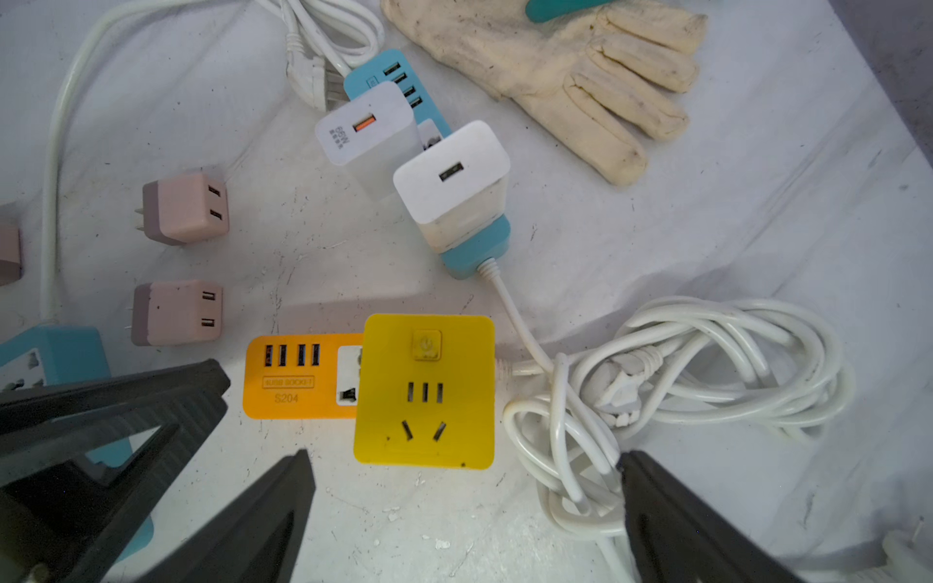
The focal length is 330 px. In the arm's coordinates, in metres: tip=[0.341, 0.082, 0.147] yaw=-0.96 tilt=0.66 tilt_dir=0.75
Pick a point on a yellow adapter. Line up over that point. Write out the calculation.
Yellow adapter: pixel (425, 407)
Going straight down, the gripper lands at: (473, 437)
Error right in the image ≈ -0.020 m
Error up in the image ≈ 0.010 m
Image right, in the arm's axes = (cos(yaw), sin(yaw)) = (cos(-0.96), sin(-0.96)) = (0.574, -0.819)
Image up, in the arm's axes = (-sin(yaw), cos(yaw)) = (0.819, 0.574)
Move = error right × image right + error up × image up = -0.020 × (0.574, -0.819) + 0.010 × (0.819, 0.574) = (-0.003, 0.022) m
Target = tip + move = (0.341, 0.082) + (-0.003, 0.022) = (0.338, 0.104) m
Distance to move = √((-0.003)² + 0.022²) = 0.022 m
Lined up before moving (within 0.02 m)? 0.022 ≥ 0.02, so no
